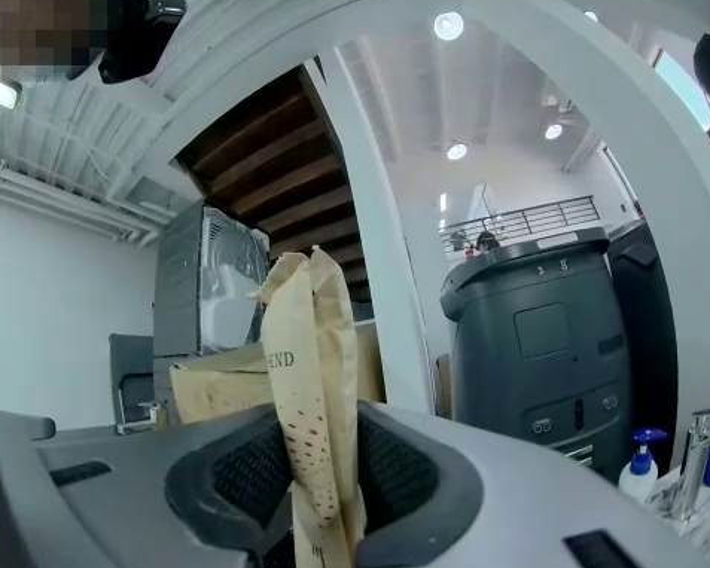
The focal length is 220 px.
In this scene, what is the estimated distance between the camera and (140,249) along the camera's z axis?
203.4cm

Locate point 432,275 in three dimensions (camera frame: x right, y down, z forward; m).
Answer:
(0.583, -0.063, 1.677)

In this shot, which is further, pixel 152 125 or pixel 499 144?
pixel 499 144

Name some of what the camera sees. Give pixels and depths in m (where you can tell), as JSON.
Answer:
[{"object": "grey bin", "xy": [545, 332]}, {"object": "tan paper wrapper", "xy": [314, 402], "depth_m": 0.074}]

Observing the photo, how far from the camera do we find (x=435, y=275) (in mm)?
1669

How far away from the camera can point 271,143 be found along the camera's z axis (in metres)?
1.54

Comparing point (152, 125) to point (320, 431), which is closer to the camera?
point (320, 431)

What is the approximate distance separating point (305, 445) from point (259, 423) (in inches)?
0.80

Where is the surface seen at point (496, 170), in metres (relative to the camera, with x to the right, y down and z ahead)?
(2.488, -1.962, 3.434)

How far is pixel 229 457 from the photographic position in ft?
0.17

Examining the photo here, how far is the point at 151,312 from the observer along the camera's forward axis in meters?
2.03

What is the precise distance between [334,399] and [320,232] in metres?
2.07

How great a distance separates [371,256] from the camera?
0.61m

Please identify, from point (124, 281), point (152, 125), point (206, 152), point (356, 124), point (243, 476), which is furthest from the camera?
point (124, 281)

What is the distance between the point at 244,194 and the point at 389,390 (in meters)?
2.01

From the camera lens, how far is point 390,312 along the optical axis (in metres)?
0.56

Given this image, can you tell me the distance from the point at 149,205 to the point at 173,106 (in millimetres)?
1173

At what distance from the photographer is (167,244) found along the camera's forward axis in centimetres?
108.1
